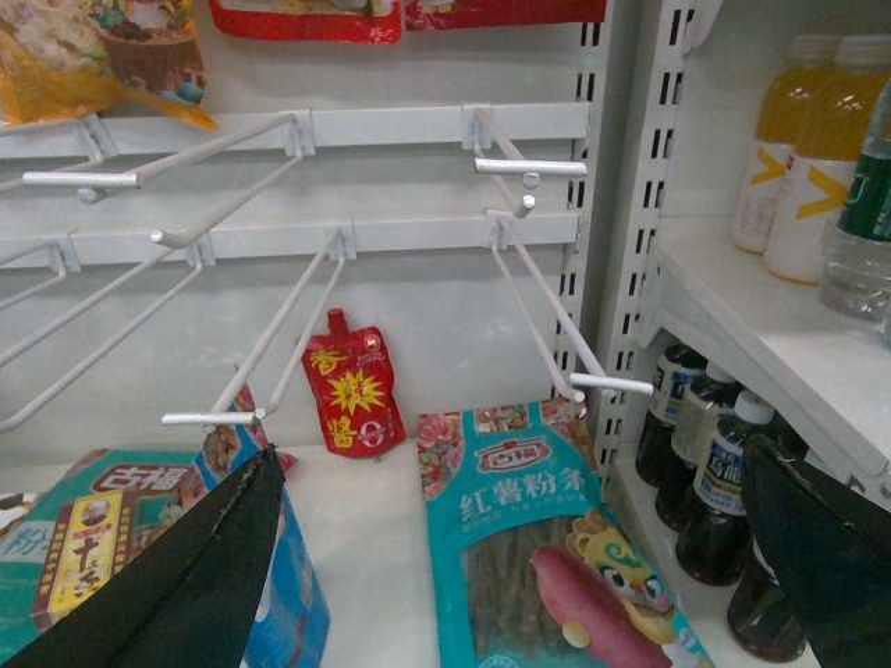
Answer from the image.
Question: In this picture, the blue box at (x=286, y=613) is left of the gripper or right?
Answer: left

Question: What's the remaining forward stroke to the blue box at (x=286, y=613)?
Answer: approx. 16.9 centimeters

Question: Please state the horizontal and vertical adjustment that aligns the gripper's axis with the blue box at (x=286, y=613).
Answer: 13.1 centimeters left / 29.4 centimeters down

